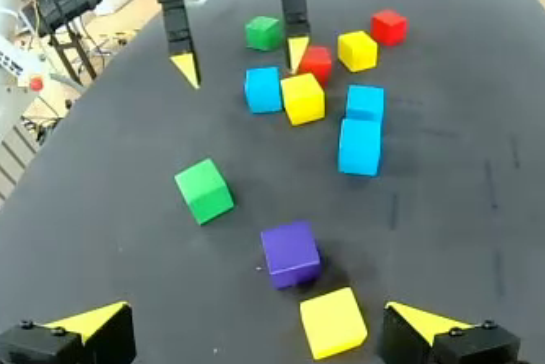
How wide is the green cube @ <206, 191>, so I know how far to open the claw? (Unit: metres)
Around 0.032 m across.

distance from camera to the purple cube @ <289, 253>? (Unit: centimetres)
I'd say 19.9 cm.

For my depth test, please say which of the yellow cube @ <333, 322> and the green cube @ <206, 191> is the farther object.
The green cube is deeper.

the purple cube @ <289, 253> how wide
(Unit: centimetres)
Around 3.0 cm across.

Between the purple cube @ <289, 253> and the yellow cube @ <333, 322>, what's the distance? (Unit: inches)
The distance is about 1.9 in.

